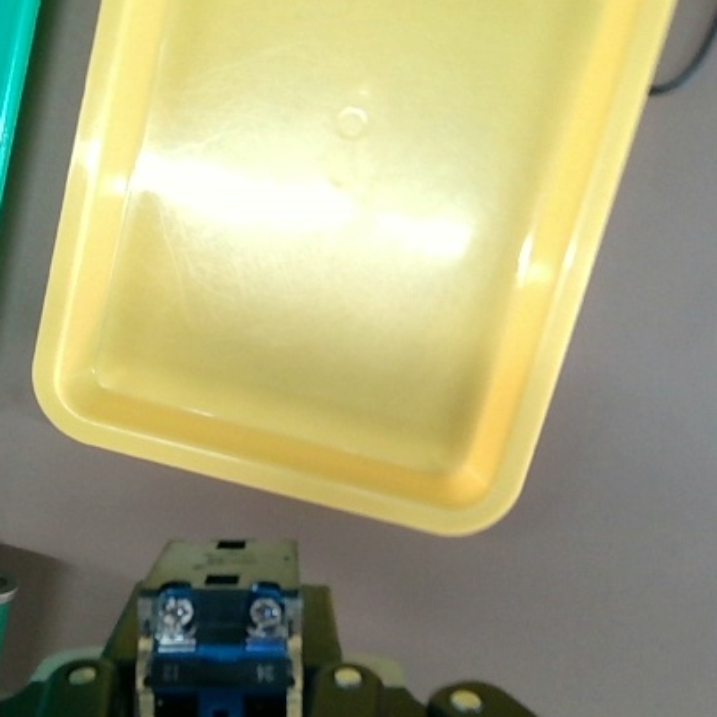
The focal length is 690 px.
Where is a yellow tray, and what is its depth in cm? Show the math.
Location: (351, 152)
Endpoints: (81, 119), (595, 248)
Span in the image = √((595 − 81)² + (248 − 119)²) = 530 px
Physical span ≈ 26.3 cm
Distance = focal length × physical span ÷ span in the image = 690 × 26.3 ÷ 530 = 34.2 cm
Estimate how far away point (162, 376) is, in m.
0.39
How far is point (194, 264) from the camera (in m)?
0.38
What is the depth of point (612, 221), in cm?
36.1
